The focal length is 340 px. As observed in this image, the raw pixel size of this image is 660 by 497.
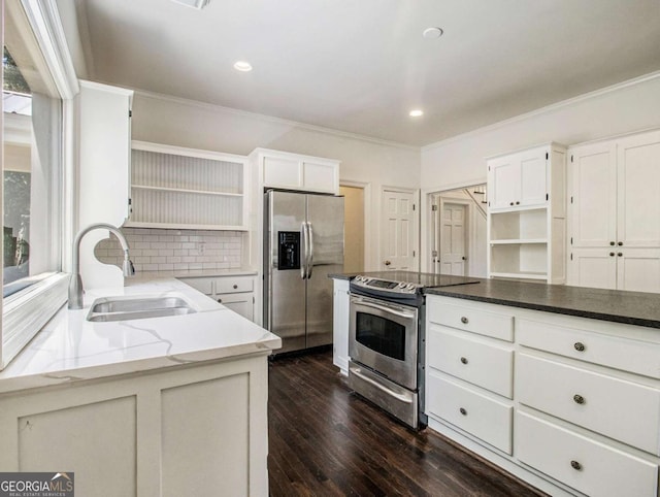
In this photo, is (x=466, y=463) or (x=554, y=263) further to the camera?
(x=554, y=263)

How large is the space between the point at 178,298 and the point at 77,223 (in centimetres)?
84

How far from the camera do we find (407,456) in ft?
6.60

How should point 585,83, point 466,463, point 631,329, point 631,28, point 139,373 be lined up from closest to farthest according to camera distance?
point 139,373, point 631,329, point 466,463, point 631,28, point 585,83

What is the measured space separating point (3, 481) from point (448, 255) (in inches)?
238

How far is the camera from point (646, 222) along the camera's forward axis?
2979 millimetres

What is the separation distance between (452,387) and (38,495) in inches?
78.2

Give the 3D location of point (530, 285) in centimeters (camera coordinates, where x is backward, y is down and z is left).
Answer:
(-254, 27, -148)

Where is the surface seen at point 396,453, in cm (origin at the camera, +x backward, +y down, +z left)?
(-204, 122, -40)

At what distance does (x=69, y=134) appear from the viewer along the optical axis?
2.11 meters

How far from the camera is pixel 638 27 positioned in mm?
2447

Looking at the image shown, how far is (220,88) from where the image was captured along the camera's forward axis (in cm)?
346

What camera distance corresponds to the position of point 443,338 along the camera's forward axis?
2199 millimetres

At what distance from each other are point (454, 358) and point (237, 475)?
1513 millimetres

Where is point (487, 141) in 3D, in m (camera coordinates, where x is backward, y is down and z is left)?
(-4.57, -1.42, -2.09)

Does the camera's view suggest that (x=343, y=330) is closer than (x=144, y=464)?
No

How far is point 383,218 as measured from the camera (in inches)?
203

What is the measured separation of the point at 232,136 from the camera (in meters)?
4.05

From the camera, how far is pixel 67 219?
2094 mm

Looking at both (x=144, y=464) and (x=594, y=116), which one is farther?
(x=594, y=116)

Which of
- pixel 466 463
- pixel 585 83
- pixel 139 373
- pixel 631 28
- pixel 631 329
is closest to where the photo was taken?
pixel 139 373

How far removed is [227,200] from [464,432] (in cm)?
328

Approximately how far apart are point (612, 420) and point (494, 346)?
564 millimetres
